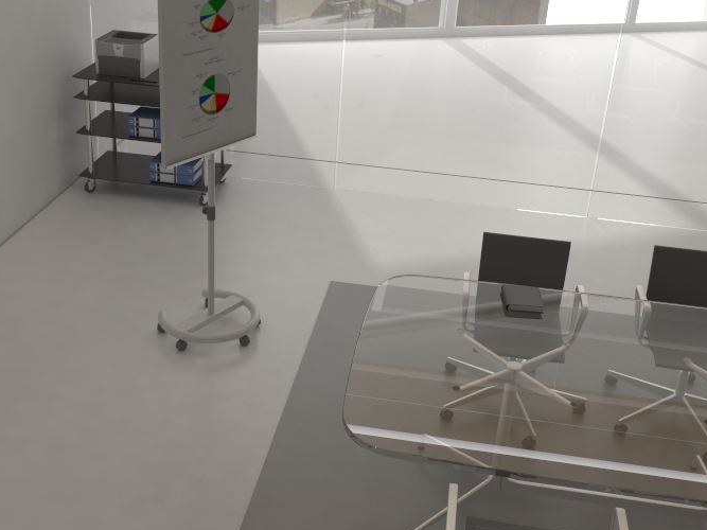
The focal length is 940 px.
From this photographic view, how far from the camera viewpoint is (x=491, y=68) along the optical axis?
6.56 meters

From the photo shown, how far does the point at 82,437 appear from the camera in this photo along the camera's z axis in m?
4.22

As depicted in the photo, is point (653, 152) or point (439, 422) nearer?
point (439, 422)

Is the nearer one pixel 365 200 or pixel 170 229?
pixel 170 229

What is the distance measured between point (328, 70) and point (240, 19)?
2232 millimetres

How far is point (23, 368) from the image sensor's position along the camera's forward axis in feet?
15.4

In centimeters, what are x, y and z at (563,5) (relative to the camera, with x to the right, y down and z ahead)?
(141, -174, 631)

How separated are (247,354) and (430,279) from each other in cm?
120

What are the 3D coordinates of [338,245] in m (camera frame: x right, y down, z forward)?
(-0.10, -0.13, 6.22)

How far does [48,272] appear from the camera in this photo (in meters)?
5.60

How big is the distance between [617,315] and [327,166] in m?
3.41

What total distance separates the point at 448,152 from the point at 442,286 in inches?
112

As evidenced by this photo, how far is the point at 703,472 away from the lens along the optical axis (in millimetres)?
3116

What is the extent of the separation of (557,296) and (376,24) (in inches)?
121

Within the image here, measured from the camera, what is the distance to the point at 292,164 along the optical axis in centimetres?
708

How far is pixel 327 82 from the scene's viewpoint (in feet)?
22.2

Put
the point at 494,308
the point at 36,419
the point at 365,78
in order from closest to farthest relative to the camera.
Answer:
the point at 494,308
the point at 36,419
the point at 365,78

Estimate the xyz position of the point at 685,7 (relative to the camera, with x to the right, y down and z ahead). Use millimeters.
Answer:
(2190, -1697, 6207)

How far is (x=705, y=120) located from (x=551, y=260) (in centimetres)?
263

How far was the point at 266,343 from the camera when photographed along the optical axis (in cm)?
504

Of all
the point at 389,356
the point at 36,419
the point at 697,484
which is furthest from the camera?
the point at 36,419

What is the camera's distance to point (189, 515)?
150 inches

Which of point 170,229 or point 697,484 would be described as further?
point 170,229
